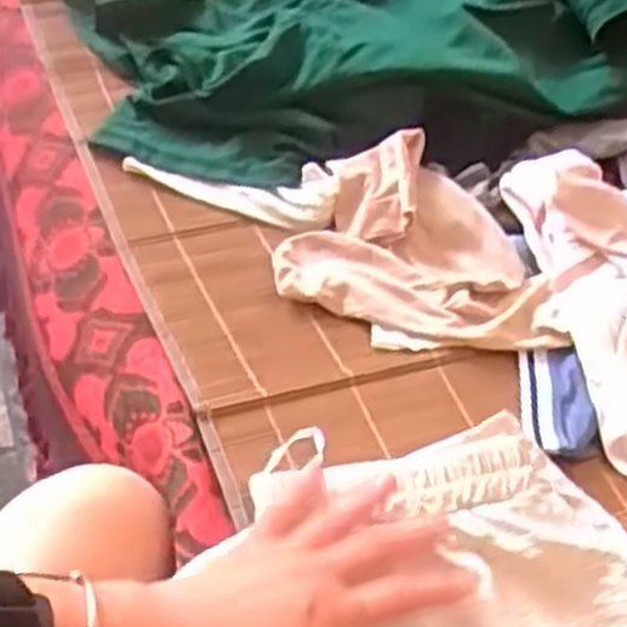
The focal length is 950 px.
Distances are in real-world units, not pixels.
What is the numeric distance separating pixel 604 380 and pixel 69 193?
416 millimetres

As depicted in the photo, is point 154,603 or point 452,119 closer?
point 154,603

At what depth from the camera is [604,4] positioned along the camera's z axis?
818 millimetres

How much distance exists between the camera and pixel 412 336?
66.5cm

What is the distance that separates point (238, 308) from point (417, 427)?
152mm

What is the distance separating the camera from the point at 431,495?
1.748 ft

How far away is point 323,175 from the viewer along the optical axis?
0.743 meters

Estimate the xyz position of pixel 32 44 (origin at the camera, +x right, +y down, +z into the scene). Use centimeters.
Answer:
(-24.9, -23.5, 85.0)

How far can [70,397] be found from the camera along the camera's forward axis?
0.650m

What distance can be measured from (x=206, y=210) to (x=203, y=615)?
0.375m

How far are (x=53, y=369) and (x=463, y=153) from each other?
13.91 inches

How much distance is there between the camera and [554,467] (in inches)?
23.13

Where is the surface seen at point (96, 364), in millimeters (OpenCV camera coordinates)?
(-148, 35, 635)

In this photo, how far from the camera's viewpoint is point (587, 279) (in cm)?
69.3

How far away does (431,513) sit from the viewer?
1.739 feet

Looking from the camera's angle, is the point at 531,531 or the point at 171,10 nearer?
the point at 531,531

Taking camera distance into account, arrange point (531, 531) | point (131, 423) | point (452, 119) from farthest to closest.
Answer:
point (452, 119) → point (131, 423) → point (531, 531)

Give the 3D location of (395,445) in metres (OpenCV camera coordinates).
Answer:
(0.053, 0.086, 0.608)

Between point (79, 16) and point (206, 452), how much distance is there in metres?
0.484

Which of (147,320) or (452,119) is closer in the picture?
(147,320)

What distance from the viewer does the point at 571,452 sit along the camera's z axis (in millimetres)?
615

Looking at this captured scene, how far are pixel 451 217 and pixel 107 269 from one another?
0.259 m

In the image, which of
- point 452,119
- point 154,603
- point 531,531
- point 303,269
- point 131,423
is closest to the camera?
point 154,603
